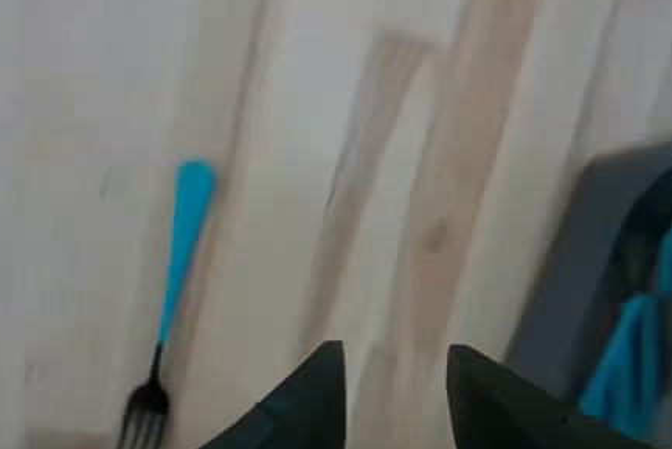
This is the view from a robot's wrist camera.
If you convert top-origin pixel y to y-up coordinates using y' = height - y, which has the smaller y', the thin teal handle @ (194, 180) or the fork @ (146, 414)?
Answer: The fork.
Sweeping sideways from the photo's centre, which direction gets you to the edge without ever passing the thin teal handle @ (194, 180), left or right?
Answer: Right.
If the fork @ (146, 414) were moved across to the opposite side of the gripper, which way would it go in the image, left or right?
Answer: Right.
